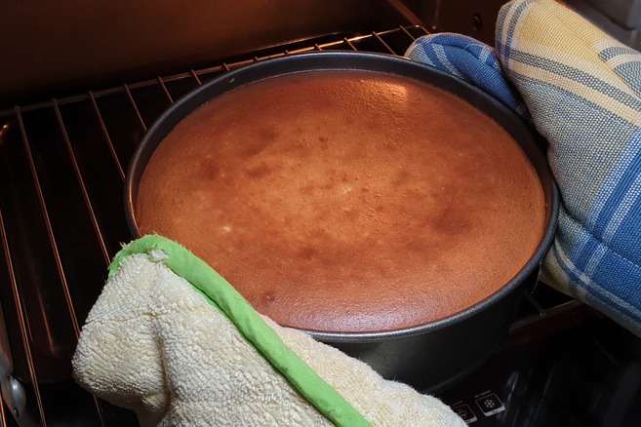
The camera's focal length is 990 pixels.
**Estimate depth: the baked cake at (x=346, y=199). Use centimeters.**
57.6 cm.

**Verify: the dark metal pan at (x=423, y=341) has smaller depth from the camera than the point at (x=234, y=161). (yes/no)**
Yes.

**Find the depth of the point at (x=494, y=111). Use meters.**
0.635 m.

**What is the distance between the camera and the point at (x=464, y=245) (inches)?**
21.9 in.

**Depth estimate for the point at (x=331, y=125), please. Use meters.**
0.630 m.

